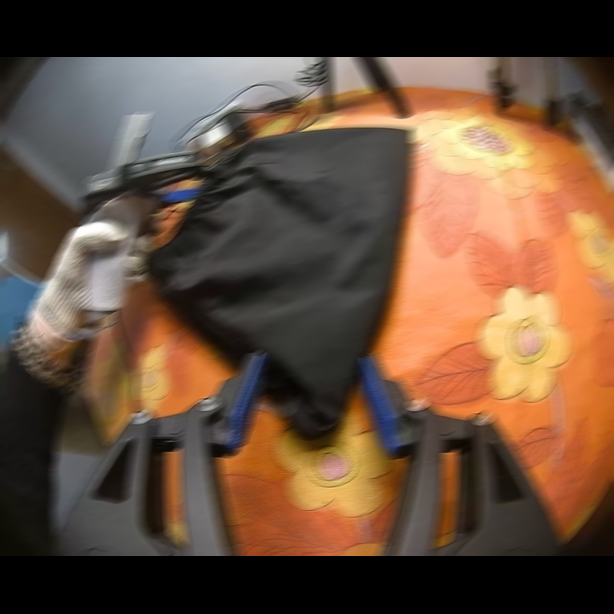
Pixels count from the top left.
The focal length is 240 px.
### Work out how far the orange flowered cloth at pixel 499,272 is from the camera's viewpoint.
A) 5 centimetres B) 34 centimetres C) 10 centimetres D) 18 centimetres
C

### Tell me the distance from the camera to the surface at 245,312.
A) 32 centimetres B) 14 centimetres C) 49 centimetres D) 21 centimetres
B

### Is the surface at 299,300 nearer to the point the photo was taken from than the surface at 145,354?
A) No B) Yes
B

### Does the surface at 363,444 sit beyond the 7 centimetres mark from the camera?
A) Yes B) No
A

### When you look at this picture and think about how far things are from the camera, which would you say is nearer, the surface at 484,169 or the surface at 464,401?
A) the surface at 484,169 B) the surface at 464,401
B

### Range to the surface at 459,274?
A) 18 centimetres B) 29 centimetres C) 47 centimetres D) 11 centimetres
D

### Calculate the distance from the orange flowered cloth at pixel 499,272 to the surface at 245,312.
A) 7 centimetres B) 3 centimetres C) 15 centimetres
C

